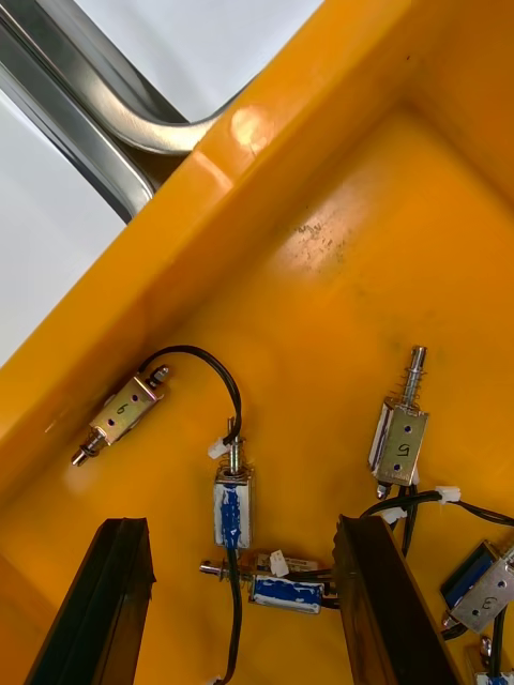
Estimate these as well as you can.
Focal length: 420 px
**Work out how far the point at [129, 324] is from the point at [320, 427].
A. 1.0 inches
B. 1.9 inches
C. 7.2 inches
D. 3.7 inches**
D.

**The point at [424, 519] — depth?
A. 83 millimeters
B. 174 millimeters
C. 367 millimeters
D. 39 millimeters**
B.

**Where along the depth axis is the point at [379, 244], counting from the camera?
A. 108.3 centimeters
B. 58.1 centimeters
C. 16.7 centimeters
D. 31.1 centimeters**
C.

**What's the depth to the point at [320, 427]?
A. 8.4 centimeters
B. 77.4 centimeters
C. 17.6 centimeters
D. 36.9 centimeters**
C.

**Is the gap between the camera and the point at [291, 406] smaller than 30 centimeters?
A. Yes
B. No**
A.

